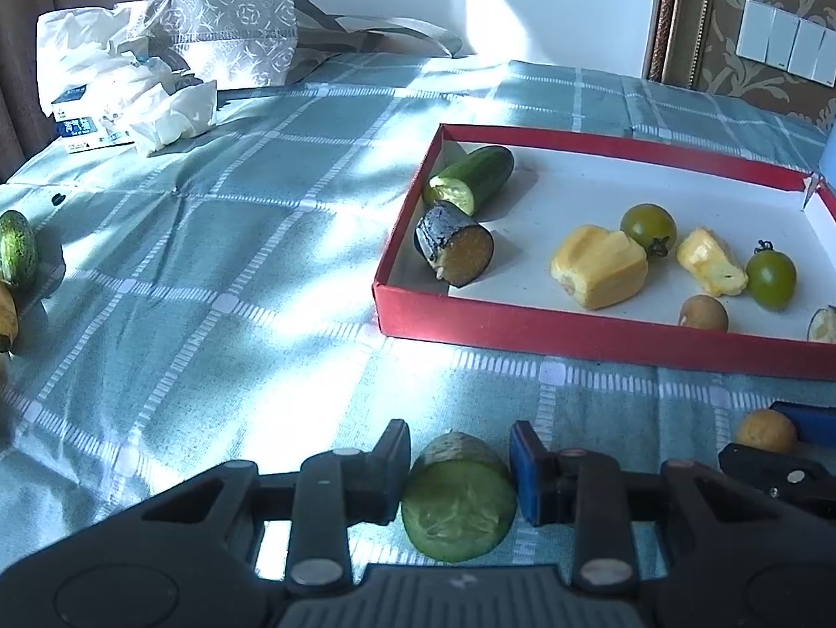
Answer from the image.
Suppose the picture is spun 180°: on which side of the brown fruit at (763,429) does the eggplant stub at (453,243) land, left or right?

Right.

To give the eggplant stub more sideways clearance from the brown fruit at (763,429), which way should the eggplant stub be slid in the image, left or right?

Left.

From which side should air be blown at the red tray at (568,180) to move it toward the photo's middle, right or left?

Right.

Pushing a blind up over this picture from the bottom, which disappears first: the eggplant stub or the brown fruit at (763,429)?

The brown fruit.

